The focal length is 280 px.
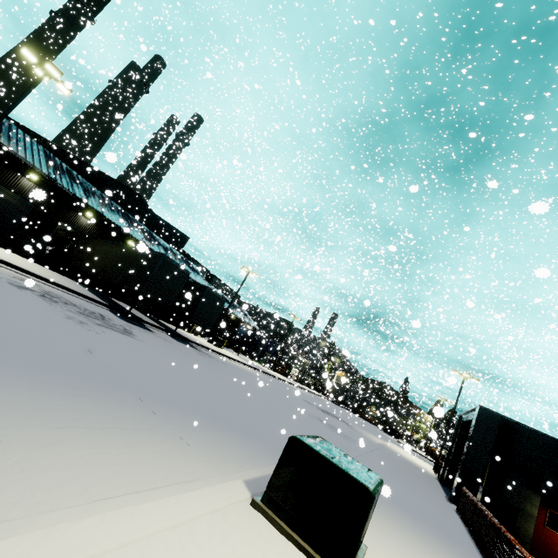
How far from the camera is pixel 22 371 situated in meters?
4.75

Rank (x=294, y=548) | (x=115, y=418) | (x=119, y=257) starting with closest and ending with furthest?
(x=294, y=548) < (x=115, y=418) < (x=119, y=257)

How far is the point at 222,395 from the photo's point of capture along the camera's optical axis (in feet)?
36.7

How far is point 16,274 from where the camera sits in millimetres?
12812

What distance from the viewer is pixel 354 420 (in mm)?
40656

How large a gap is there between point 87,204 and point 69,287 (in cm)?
938

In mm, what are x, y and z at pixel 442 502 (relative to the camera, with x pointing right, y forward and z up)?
(7237, 12352, -9901)

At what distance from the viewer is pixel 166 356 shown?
12922 mm

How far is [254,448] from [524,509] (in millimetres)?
14340

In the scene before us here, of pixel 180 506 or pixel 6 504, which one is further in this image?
pixel 180 506

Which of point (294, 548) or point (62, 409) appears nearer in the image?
point (294, 548)

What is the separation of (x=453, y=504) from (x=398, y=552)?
12.1 m

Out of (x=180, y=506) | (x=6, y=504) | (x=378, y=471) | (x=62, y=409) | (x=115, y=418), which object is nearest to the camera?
(x=6, y=504)

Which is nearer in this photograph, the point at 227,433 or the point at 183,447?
the point at 183,447

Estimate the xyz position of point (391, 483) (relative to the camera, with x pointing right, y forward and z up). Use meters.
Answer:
(4.21, 10.49, -7.69)

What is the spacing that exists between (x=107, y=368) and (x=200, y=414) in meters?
2.69

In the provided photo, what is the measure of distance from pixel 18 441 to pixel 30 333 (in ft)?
15.0

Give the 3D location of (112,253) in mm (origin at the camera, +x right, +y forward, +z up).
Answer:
(-11941, 19953, 1839)

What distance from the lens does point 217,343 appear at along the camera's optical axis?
3256 cm

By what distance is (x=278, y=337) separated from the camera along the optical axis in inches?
2458

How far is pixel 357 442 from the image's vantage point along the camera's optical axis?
756 inches

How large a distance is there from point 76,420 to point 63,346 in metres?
3.66

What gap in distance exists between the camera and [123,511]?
8.62 feet
